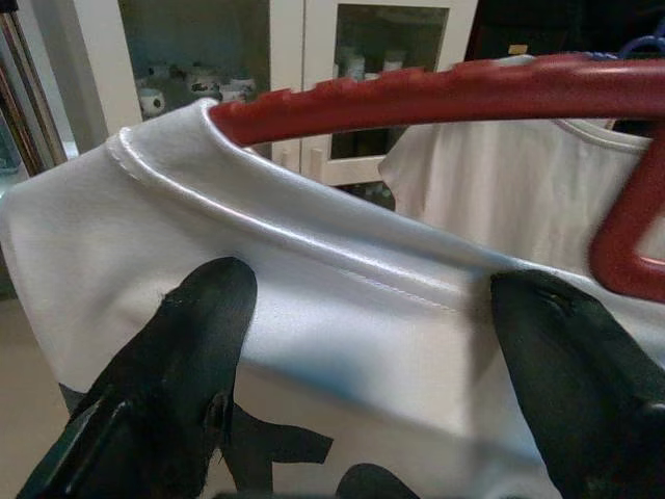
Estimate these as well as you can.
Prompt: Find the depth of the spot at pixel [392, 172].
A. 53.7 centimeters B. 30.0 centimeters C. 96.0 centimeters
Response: A

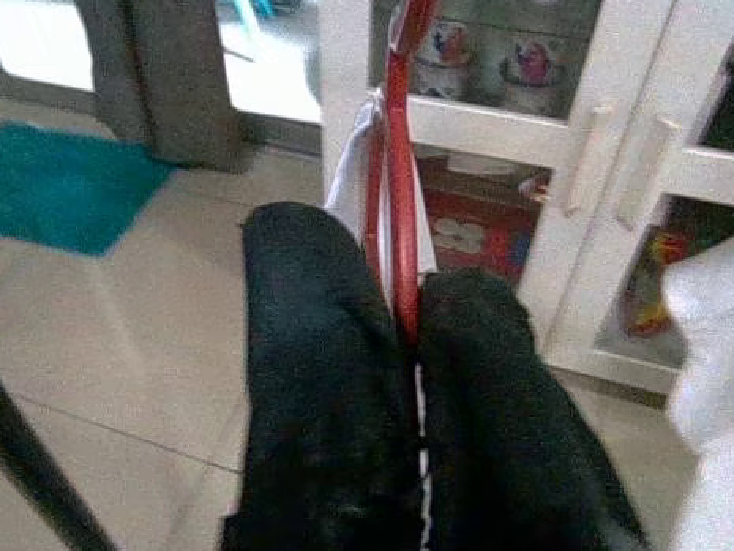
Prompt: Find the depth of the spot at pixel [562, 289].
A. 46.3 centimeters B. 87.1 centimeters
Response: B

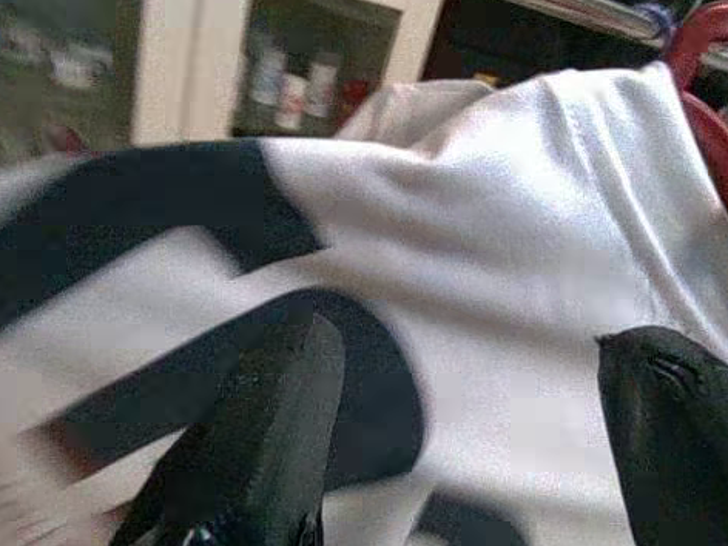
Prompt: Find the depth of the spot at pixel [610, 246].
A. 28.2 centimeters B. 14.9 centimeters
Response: B

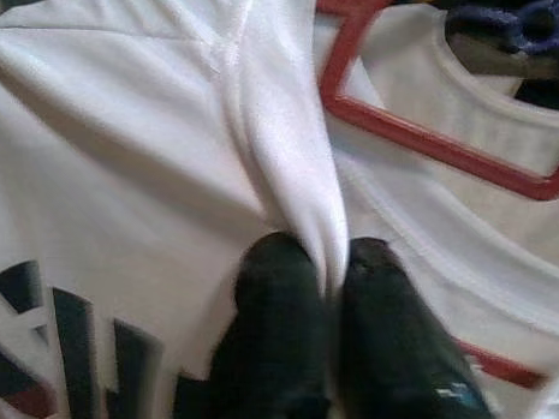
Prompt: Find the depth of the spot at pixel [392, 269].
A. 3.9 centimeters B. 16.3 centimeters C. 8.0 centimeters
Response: C

